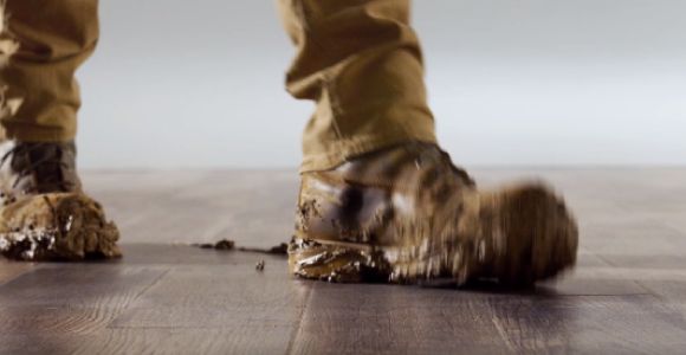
* **length estimate for the pant hem located at [355, 150] (metres):** 0.15
* **the muddy work boot located at [426, 224] len (metres):** 0.29
